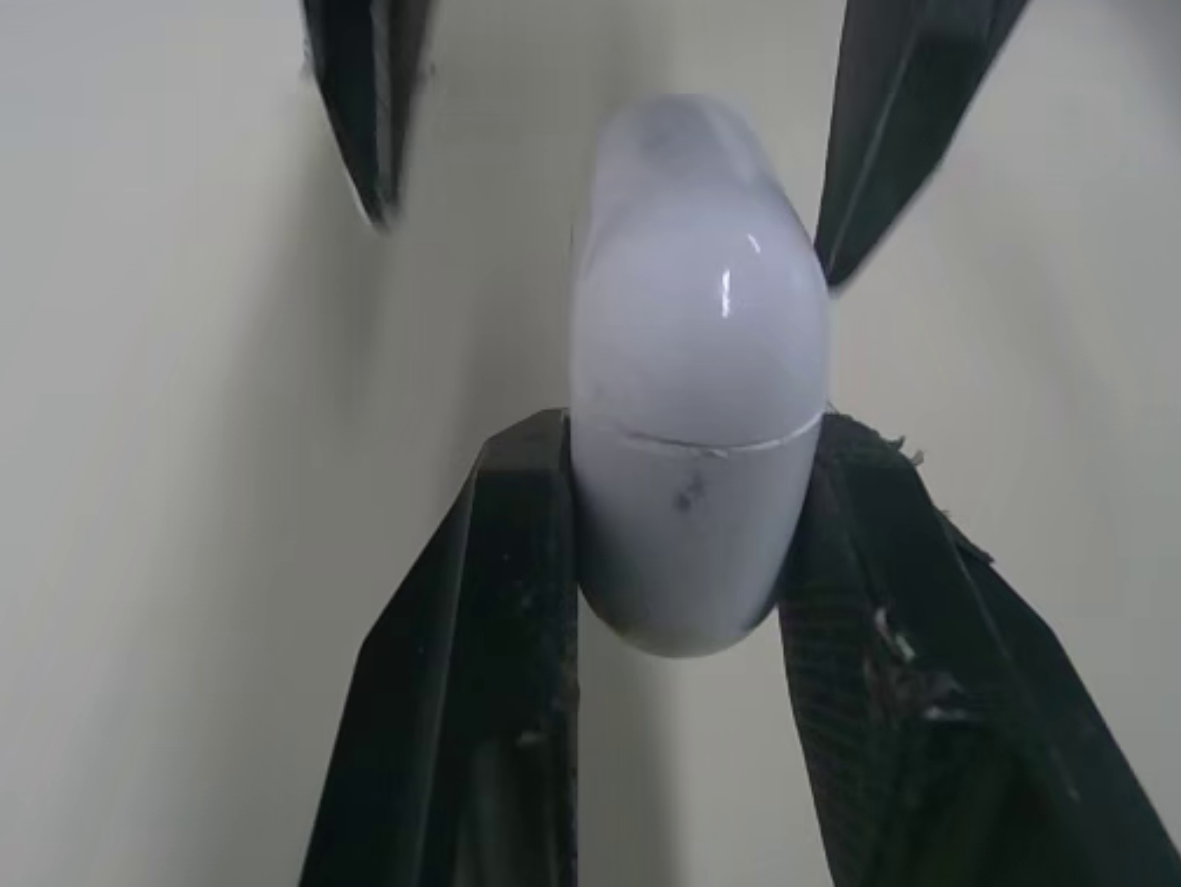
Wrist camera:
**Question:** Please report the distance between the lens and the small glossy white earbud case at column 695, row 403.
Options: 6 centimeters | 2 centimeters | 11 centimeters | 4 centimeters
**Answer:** 6 centimeters

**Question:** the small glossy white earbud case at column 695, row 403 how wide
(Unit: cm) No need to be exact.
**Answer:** 2 centimeters

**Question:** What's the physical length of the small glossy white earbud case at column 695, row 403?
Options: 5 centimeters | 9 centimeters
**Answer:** 5 centimeters

